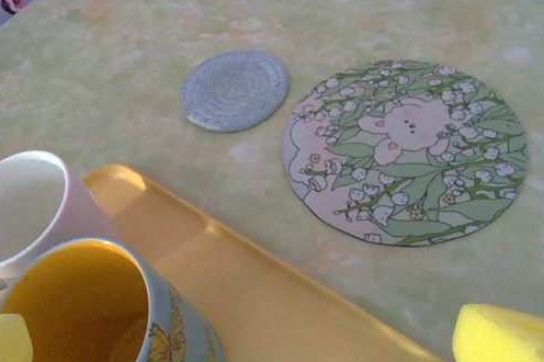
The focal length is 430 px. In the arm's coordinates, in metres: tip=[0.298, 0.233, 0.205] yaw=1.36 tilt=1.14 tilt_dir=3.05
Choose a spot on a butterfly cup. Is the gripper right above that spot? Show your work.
Butterfly cup: at (100, 349)
Where the gripper would land: below the picture
Offset right in the picture ≈ -0.131 m
Offset up in the picture ≈ 0.050 m
Picture right, in the arm's axes = (cos(yaw), sin(yaw)) = (cos(1.36), sin(1.36)) = (0.209, 0.978)
Picture up, in the arm's axes = (-sin(yaw), cos(yaw)) = (-0.978, 0.209)
Move = offset right * picture right + offset up * picture up = -0.131 * (0.209, 0.978) + 0.050 * (-0.978, 0.209) = (-0.076, -0.118) m
Target = tip + move = (0.298, 0.233) + (-0.076, -0.118) = (0.222, 0.115) m
Length of the move = sqrt((-0.076)^2 + (-0.118)^2) = 0.140 m
Lined up (within 0.02 m)? 0.140 >= 0.02, so no
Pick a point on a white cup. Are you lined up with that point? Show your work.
White cup: at (17, 212)
Where the gripper would land: below the picture
Offset right in the picture ≈ -0.183 m
Offset up in the picture ≈ 0.129 m
Picture right, in the arm's axes = (cos(yaw), sin(yaw)) = (cos(1.36), sin(1.36)) = (0.209, 0.978)
Picture up, in the arm's axes = (-sin(yaw), cos(yaw)) = (-0.978, 0.209)
Move = offset right * picture right + offset up * picture up = -0.183 * (0.209, 0.978) + 0.129 * (-0.978, 0.209) = (-0.164, -0.152) m
Target = tip + move = (0.298, 0.233) + (-0.164, -0.152) = (0.134, 0.081) m
Length of the move = sqrt((-0.164)^2 + (-0.152)^2) = 0.224 m
Lined up (within 0.02 m)? 0.224 >= 0.02, so no
